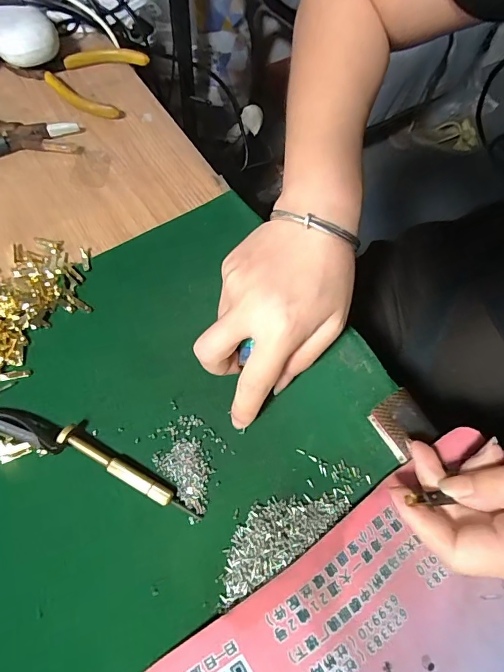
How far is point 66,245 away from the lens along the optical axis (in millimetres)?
309

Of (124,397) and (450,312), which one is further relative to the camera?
(450,312)

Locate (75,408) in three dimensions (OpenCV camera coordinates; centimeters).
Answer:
(-11.2, 4.6, 26.3)

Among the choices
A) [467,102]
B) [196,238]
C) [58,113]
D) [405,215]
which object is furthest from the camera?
[467,102]

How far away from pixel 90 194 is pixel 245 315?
7.44 inches

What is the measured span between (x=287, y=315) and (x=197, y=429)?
9.6cm

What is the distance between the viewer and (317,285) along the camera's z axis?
22.6cm

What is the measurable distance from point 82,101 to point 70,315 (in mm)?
201

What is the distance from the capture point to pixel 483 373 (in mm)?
348

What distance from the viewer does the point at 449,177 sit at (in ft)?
4.43

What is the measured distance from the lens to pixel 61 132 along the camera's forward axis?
1.125 feet

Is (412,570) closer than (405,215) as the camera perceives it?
Yes

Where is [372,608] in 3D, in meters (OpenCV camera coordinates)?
(0.063, 0.144, 0.223)

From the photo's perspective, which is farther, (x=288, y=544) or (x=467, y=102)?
(x=467, y=102)

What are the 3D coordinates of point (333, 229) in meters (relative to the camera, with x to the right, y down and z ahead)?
(0.045, -0.059, 0.229)

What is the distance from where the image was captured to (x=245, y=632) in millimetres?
215

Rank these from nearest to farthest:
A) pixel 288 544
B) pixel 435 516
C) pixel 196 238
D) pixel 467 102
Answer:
pixel 435 516
pixel 288 544
pixel 196 238
pixel 467 102

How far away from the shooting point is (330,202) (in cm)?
23.1

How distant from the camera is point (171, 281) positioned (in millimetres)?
299

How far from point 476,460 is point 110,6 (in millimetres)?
513

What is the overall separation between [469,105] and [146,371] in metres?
1.71

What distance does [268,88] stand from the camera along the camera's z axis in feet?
4.96

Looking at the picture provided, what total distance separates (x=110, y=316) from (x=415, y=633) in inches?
10.22
